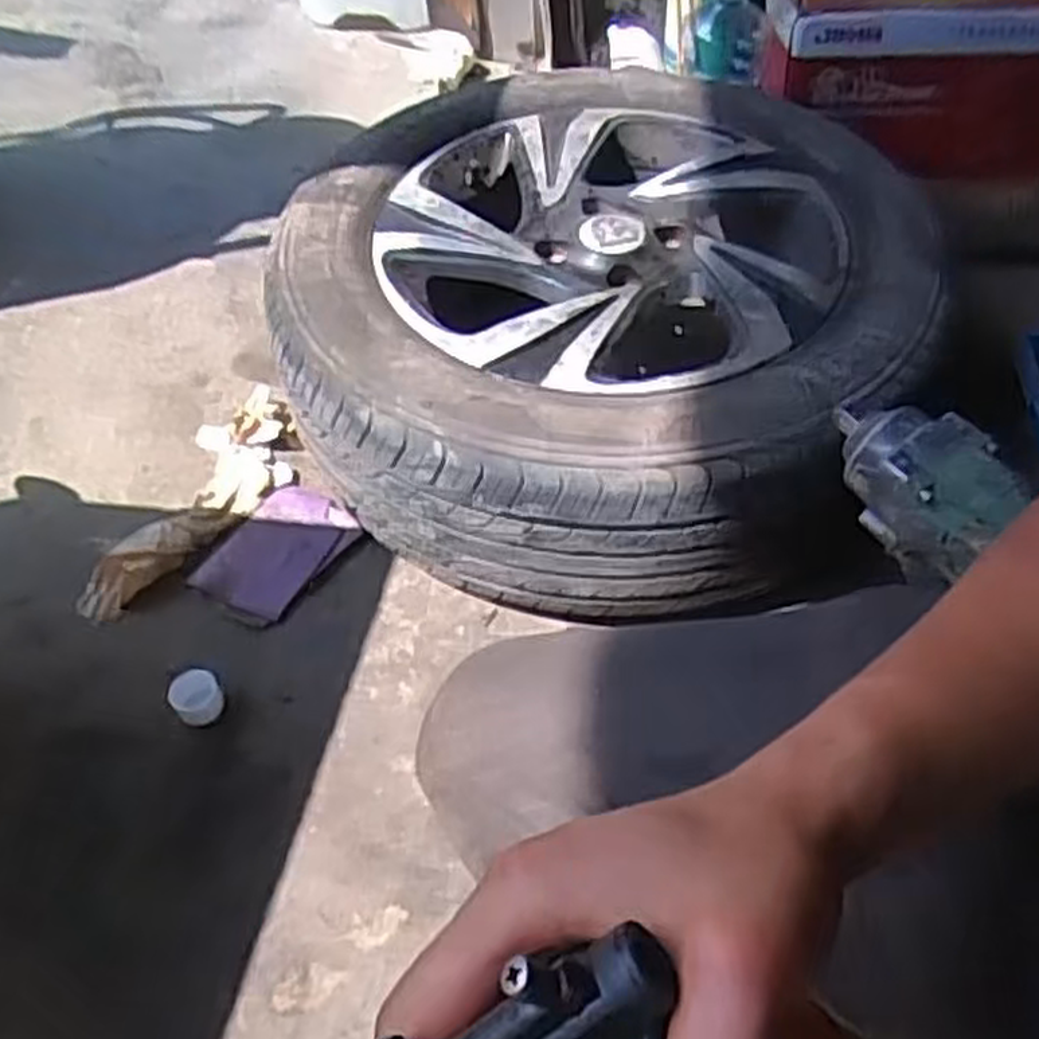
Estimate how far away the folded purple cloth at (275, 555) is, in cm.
91.7
